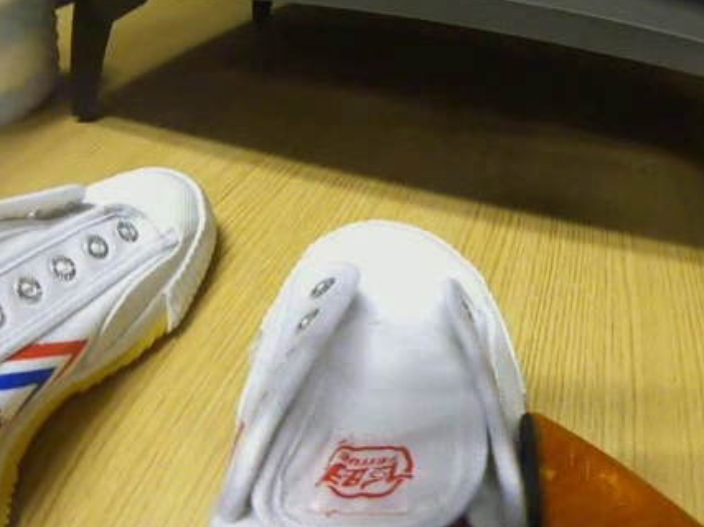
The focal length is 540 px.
Looking at this photo, what's the depth of pixel (x=101, y=341)? Tell me briefly.
=> 17 centimetres.
What's the distance from my viewpoint to the open shoe cabinet near (x=465, y=2)? Tell me briefly.
=> Estimated at 17 centimetres.
From where this photo was taken, how far away is pixel (x=643, y=117)? Tell me briefly.
=> Depth: 34 centimetres.
Compute the depth of pixel (x=127, y=63) in camera coordinates. Tell me briefly.
=> Around 40 centimetres.
I need the actual distance from pixel (x=304, y=46) to pixel (x=567, y=219), not the on-screen one. Tell me briefly.
=> My estimate is 29 centimetres.
How far would I have to move to get from pixel (x=165, y=402) to the open shoe cabinet near (x=465, y=2) in a straight line? Tell me briefly.
=> My estimate is 21 centimetres.
What's the depth of pixel (x=660, y=279) in this frame? Tell me briefly.
=> The depth is 23 centimetres.
Which is more close to camera, pixel (x=304, y=46) or pixel (x=567, y=219)? Tell me briefly.
=> Closer: pixel (x=567, y=219)
